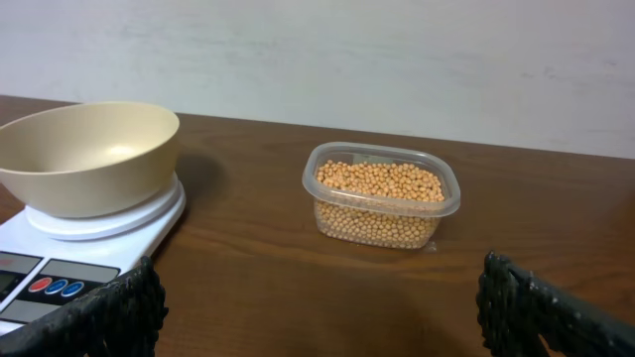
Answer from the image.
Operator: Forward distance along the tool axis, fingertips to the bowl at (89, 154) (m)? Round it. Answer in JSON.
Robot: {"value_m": 0.29}
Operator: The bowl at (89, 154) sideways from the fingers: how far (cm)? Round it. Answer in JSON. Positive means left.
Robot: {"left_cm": 27}
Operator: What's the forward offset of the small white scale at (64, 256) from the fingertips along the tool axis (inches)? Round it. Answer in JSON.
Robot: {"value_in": 6}
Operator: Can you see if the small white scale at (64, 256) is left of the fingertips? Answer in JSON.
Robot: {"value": true}
